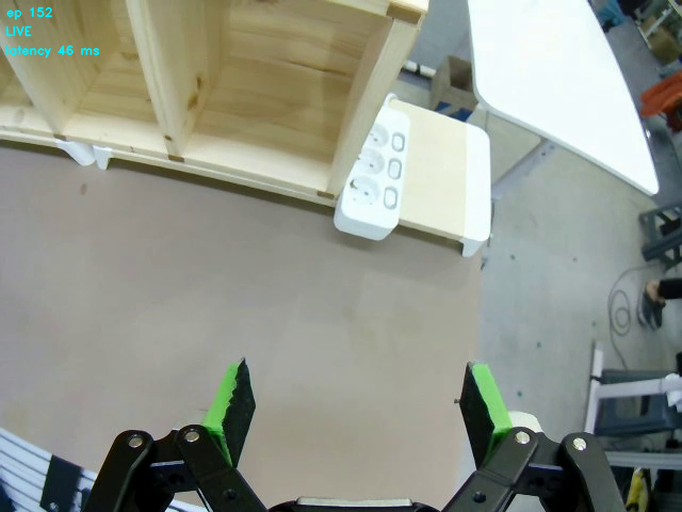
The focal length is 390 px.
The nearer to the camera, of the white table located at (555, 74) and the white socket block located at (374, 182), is the white socket block.
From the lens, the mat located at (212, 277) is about 46.2cm away.
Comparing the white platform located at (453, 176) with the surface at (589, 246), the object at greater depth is the surface at (589, 246).
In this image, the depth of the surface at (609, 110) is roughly 80.0cm.
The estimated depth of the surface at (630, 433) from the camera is 133.9cm.
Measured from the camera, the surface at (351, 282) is 50.0cm away.
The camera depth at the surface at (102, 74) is 43.4cm.
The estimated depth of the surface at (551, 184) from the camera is 185.9cm.
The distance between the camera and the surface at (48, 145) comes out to 42.1cm.
